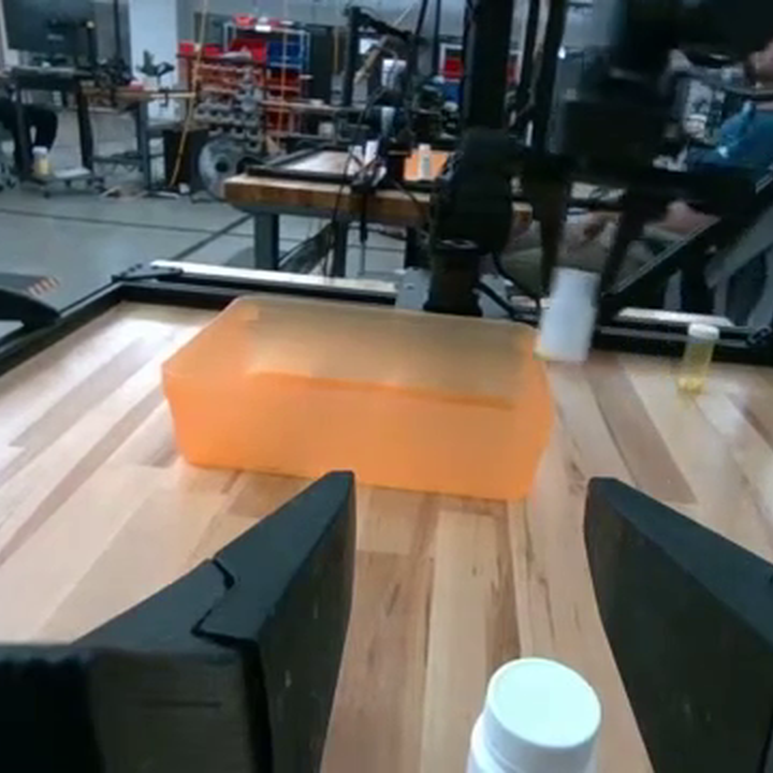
the 3d offset from hand to the bottle at pixel 533,733 in hand frame
Give it in centimetres. Right: 2.5 cm, down: 11.3 cm, forward: 6.5 cm
